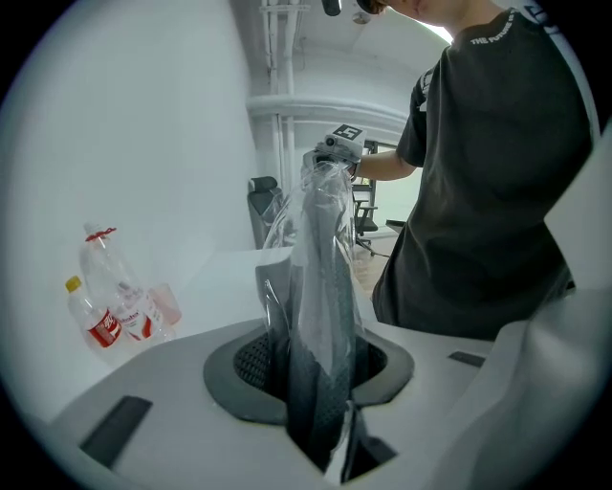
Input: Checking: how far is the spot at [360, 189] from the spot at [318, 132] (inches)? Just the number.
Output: 51.3
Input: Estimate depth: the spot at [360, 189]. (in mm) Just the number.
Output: 2602
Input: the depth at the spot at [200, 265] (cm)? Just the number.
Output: 52.6
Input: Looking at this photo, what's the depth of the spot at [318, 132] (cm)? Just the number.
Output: 183.0
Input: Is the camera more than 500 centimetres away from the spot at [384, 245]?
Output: no
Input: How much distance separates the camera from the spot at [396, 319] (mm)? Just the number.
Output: 231
